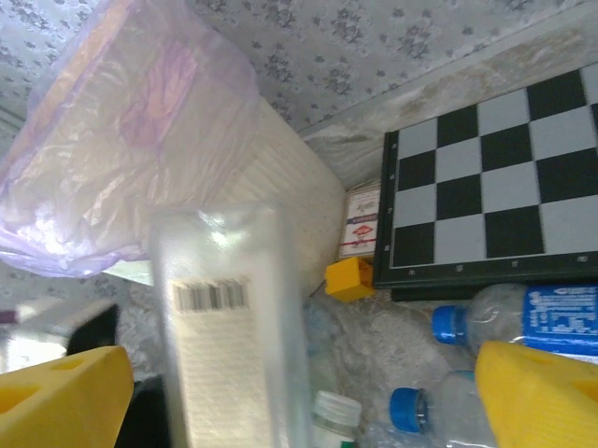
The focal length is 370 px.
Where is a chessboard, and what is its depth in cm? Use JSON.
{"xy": [489, 195], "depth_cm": 29.8}
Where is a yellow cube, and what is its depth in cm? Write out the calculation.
Position in the image: (348, 275)
Endpoints: (347, 258), (350, 301)
Apparent span = sqrt((350 - 347)^2 + (301 - 258)^2) = 43 px
Physical span ≈ 4.6 cm
Depth = focal length * physical span / apparent span = 370 * 4.6 / 43 = 39.6 cm
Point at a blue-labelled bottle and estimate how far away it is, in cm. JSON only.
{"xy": [447, 413], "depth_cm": 24.2}
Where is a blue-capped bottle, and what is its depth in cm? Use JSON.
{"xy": [545, 317], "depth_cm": 22.2}
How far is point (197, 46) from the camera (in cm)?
27.2
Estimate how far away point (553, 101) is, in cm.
29.8
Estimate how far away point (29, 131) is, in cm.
39.5
